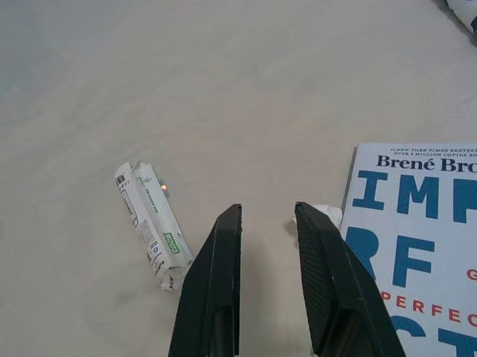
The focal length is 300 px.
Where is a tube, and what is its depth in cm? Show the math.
Pixel: (152, 222)
Opposite edges: (137, 231), (174, 216)
Size in the image = sqrt((174 - 137)^2 + (231 - 216)^2) = 40 px
True size ≈ 3.7 cm
Distance from the camera = focal length * true size / size in the image = 300 * 3.7 / 40 = 27.8 cm
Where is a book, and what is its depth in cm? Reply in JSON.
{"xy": [408, 245], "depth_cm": 22.2}
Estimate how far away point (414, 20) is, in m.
0.38
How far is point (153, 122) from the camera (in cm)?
37.3
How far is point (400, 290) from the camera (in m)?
0.21
